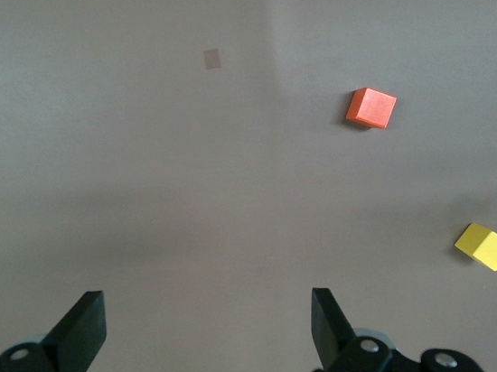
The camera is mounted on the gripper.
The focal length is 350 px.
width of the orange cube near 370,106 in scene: 2.4 inches
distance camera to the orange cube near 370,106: 20.3 inches
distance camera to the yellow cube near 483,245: 21.7 inches
